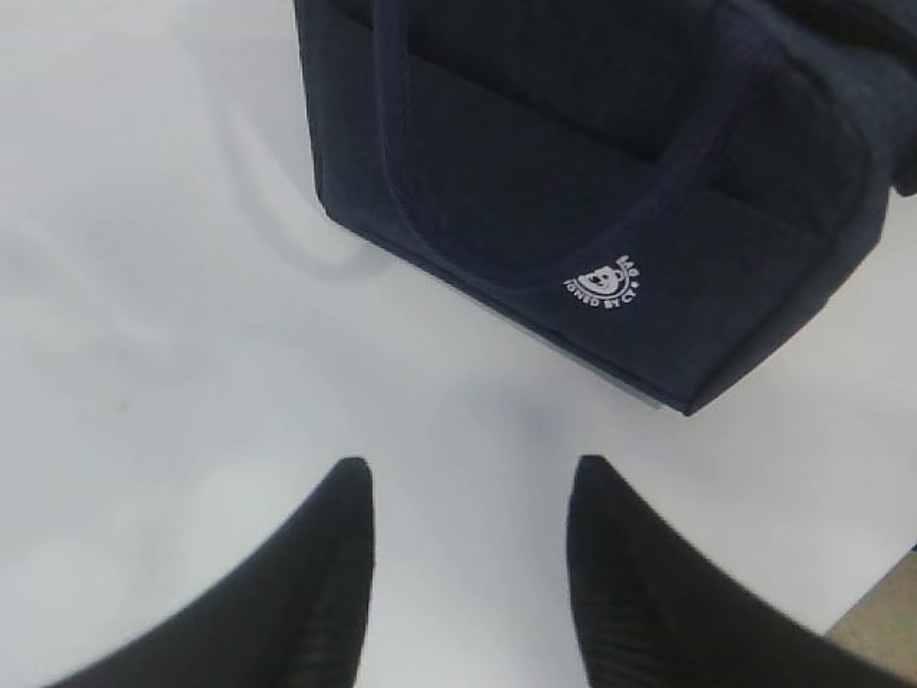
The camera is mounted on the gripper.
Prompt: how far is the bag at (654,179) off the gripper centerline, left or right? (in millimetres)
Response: 59 millimetres right

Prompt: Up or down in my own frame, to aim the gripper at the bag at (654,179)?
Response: up

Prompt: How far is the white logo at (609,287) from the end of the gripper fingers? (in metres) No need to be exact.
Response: approximately 0.19 metres

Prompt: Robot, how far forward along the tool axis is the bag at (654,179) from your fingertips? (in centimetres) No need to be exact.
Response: approximately 13 centimetres

